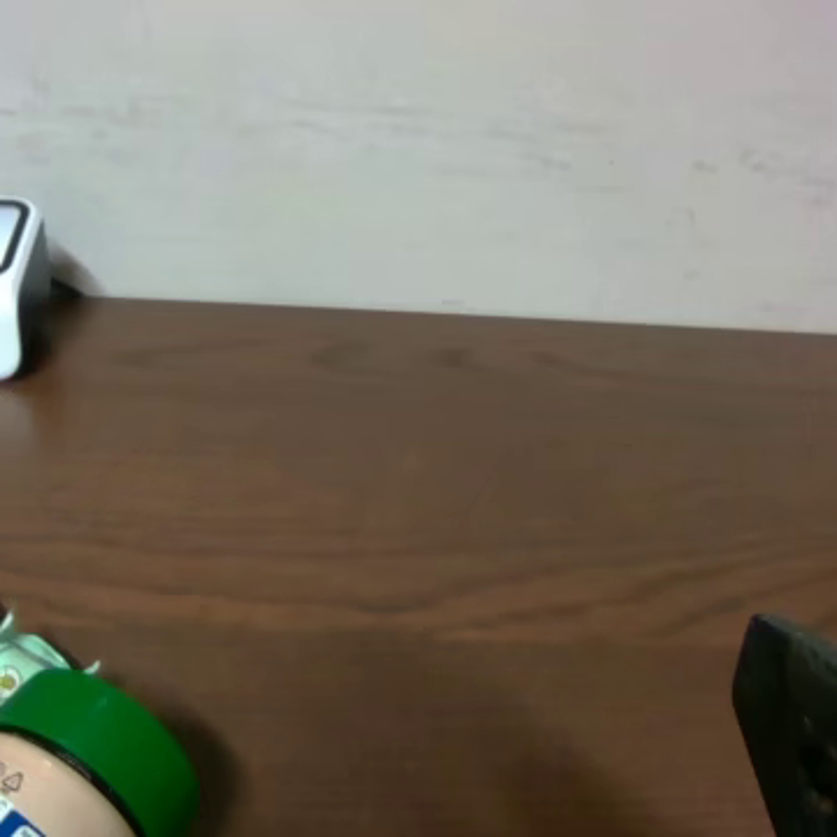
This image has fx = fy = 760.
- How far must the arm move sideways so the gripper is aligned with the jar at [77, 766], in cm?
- About 6.9 centimeters left.
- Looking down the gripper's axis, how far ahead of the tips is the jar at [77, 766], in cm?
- 6.7 centimeters forward.
